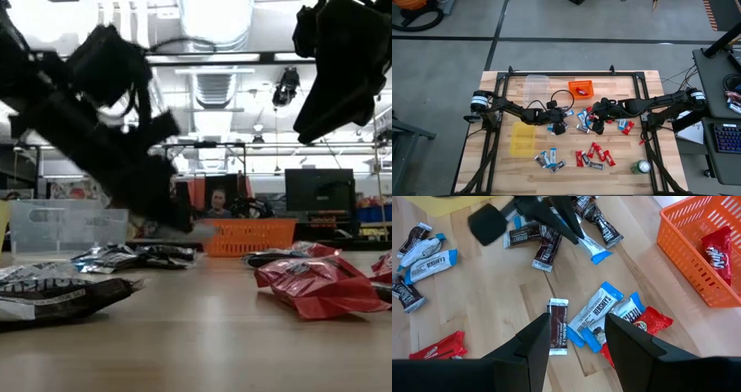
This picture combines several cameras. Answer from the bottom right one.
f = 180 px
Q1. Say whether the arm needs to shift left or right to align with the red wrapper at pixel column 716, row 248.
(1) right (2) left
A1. 1

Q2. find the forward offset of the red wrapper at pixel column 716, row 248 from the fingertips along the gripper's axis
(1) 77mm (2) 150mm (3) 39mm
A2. 2

